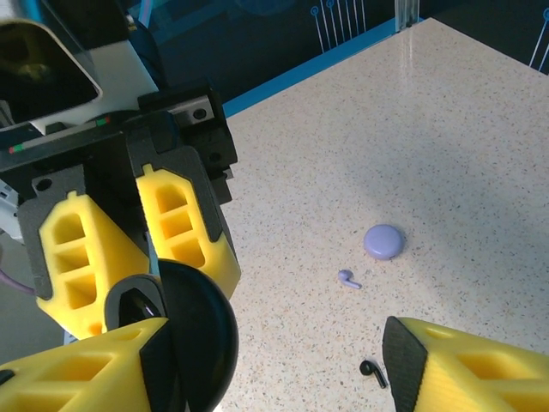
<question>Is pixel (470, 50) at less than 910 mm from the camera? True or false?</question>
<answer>true</answer>
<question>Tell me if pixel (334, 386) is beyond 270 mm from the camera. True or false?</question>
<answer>true</answer>
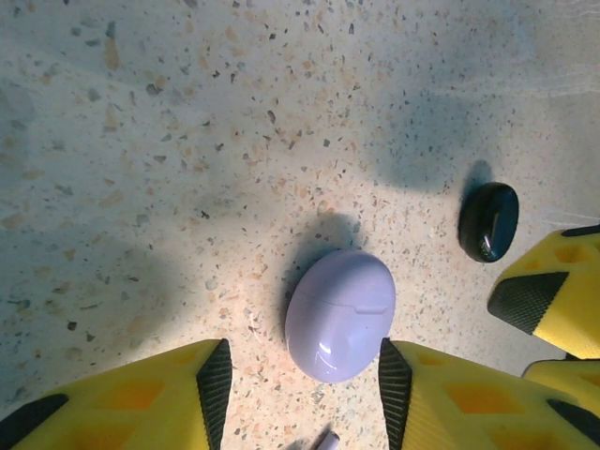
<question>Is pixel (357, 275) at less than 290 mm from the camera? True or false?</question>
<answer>true</answer>
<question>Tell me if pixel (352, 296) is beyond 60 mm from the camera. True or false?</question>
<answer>true</answer>
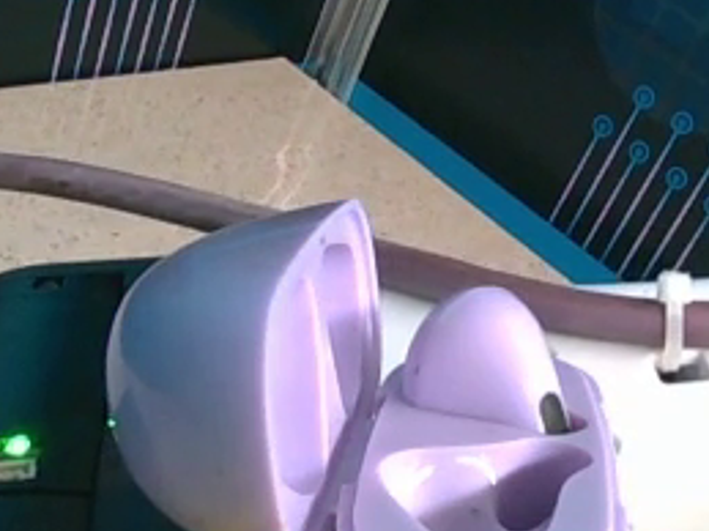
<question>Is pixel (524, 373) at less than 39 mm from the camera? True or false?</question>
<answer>false</answer>
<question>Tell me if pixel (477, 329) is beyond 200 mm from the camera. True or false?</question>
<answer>false</answer>
